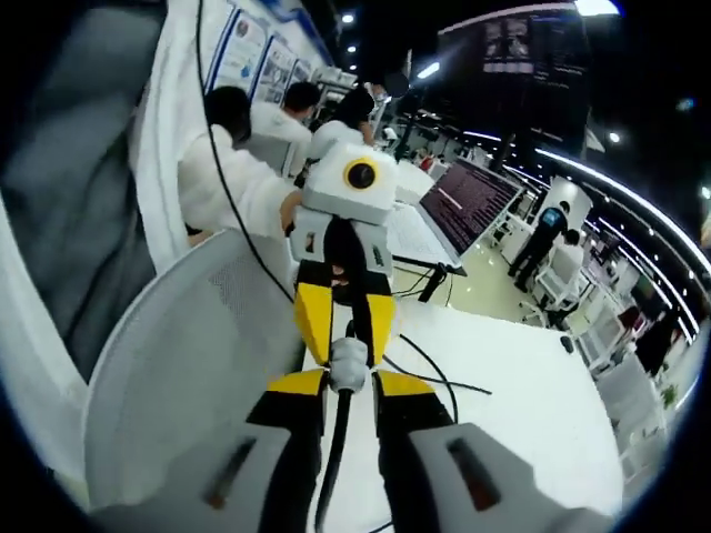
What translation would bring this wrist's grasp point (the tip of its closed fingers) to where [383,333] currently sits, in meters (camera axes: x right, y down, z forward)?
(0.013, -0.023, 0.008)

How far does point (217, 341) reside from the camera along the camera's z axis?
0.21 meters

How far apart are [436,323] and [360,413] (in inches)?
12.68

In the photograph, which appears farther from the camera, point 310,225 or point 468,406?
point 468,406

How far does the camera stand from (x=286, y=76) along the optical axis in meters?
2.13

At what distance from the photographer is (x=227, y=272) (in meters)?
0.23

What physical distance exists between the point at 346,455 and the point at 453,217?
592mm

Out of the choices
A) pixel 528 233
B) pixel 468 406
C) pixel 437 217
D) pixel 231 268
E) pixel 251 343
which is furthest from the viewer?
pixel 528 233

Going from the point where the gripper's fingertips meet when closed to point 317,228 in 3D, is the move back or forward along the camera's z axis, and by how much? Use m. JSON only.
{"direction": "forward", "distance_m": 0.054}

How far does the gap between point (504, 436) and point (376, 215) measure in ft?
1.66

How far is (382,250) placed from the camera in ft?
0.62

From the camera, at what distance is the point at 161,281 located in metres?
0.15

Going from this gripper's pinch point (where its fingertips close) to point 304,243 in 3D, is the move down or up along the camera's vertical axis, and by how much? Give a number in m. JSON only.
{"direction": "up", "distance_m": 0.079}

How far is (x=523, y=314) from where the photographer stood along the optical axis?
90.80 inches

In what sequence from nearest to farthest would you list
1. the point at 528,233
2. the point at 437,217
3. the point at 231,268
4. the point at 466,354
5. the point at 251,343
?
the point at 231,268
the point at 251,343
the point at 466,354
the point at 437,217
the point at 528,233

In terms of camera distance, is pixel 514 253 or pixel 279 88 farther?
pixel 514 253

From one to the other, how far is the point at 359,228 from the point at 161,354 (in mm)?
206

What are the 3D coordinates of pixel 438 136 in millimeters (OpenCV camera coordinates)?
(1875, -2967, 4425)

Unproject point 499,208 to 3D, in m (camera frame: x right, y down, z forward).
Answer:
(0.328, -0.136, 0.446)

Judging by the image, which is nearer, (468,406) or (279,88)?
(468,406)

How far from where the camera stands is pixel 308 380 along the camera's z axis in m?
0.09

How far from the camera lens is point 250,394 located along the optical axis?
0.818ft

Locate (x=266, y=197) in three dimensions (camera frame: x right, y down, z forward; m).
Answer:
(-0.105, -0.084, 0.256)

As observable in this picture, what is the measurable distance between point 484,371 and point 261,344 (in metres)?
0.50

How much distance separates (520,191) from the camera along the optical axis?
40.1 cm

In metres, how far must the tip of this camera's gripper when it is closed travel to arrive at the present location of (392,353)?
0.35

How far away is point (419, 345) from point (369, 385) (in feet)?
0.54
